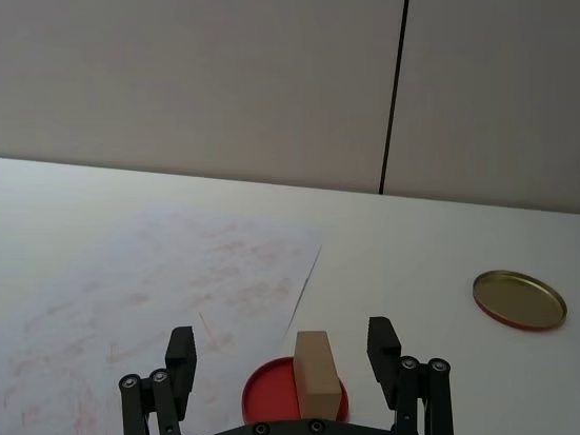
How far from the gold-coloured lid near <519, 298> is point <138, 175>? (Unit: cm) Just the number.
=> 43.3
